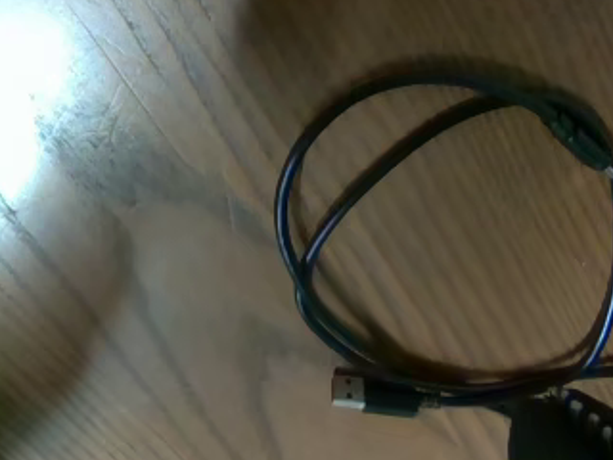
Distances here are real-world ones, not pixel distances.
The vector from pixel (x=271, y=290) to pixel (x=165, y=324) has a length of 4 centimetres.
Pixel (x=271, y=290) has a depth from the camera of 23 centimetres.
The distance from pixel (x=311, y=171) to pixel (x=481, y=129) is 6 centimetres.
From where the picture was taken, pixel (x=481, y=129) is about 21 centimetres away.
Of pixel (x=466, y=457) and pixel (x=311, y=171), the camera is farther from pixel (x=466, y=457).
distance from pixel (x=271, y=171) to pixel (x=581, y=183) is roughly 11 centimetres
